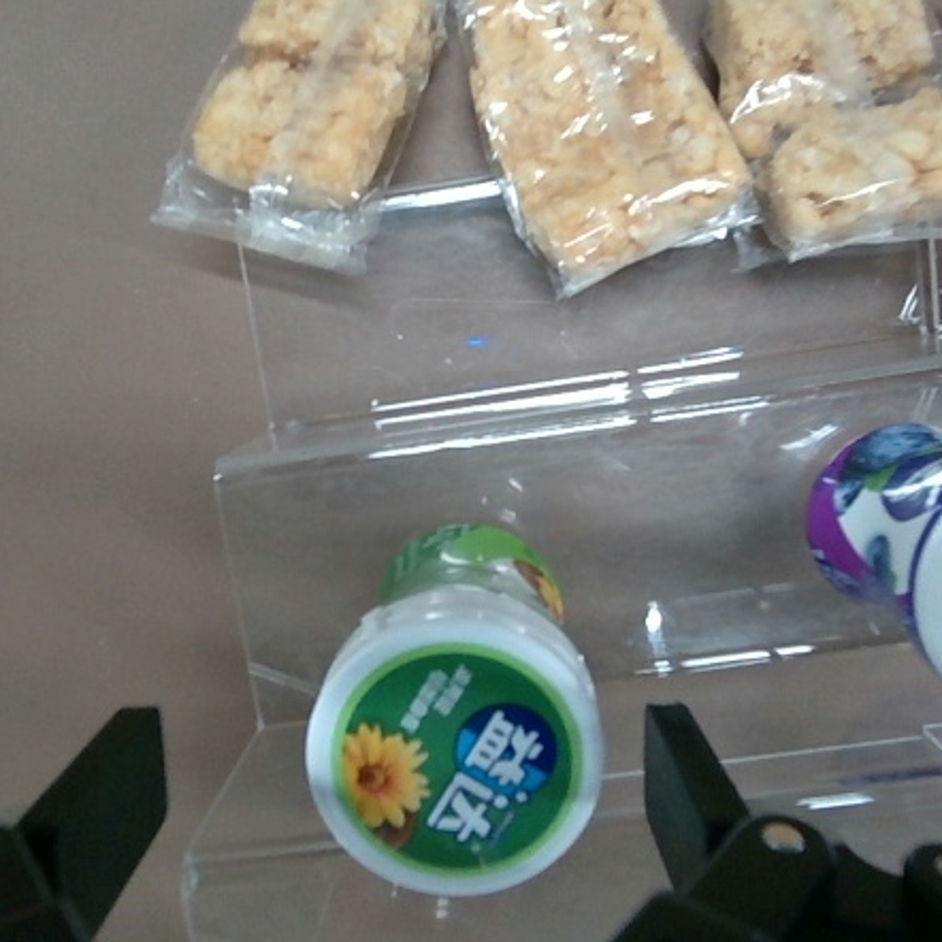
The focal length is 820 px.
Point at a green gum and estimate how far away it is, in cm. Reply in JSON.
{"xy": [455, 738], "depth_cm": 14.8}
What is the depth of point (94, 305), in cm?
31.6
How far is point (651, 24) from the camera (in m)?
0.266
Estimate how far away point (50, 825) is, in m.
0.105
